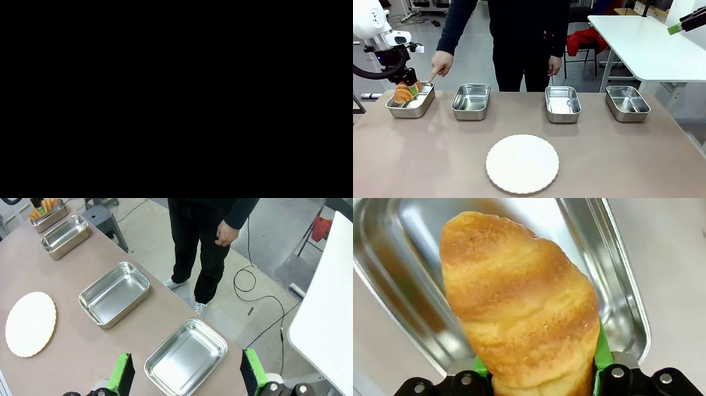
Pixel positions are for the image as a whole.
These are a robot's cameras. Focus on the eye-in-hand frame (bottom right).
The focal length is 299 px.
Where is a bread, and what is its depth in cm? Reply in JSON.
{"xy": [518, 313], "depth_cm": 10.1}
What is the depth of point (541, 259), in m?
0.104
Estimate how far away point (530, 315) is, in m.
0.102
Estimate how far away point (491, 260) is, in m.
0.101
